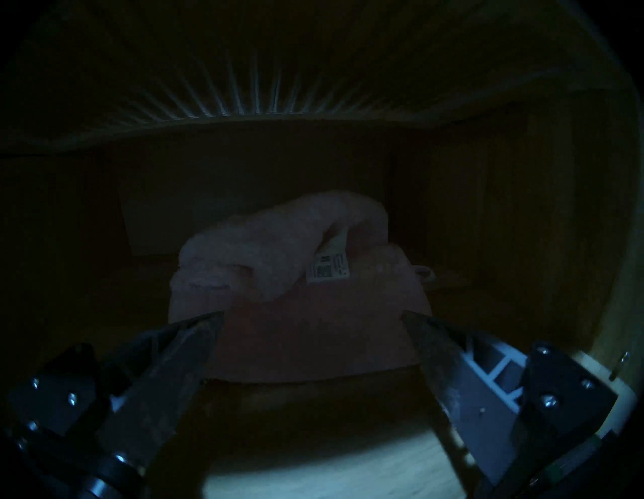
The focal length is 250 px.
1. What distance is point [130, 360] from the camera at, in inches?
2.5 in
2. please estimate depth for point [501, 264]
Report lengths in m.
0.197 m
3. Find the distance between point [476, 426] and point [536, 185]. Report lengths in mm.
181 mm
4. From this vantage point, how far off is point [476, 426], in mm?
60 mm
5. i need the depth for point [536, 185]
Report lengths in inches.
6.2 in
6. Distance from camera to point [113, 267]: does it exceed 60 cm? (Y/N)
N
